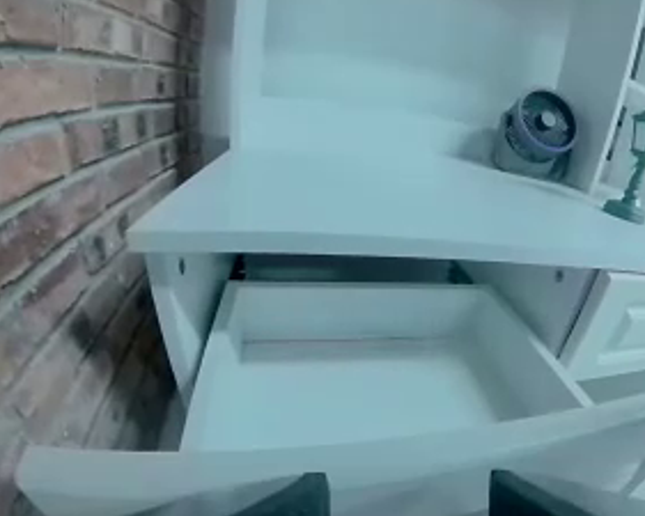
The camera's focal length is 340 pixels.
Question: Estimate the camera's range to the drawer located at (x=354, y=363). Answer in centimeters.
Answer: 39.9 centimetres

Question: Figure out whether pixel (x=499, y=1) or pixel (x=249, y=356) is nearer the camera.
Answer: pixel (x=249, y=356)

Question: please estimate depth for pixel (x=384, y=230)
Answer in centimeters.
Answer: 24.9 centimetres

